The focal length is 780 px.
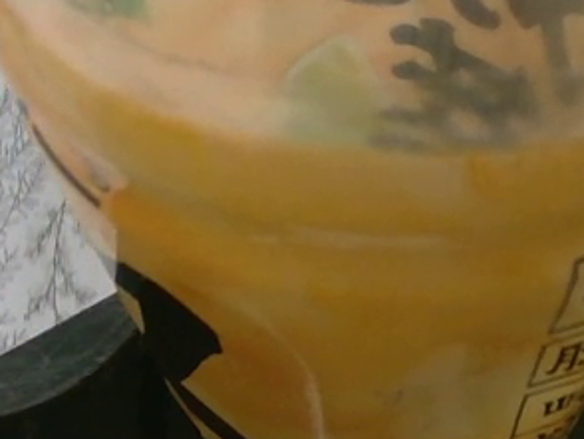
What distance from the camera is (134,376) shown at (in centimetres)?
9.1

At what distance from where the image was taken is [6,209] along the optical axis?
36.9 cm

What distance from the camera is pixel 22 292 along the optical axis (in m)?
0.365

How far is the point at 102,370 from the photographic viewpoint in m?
0.083

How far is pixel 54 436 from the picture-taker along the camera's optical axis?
73mm

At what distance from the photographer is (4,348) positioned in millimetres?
366

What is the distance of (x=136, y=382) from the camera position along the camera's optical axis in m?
0.092

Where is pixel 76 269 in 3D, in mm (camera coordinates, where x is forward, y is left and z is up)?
(359, 94, -21)

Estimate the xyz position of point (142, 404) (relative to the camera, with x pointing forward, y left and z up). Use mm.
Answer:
(93, 17, -21)

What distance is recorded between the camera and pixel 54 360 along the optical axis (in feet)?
0.282

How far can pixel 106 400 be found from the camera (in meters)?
0.084
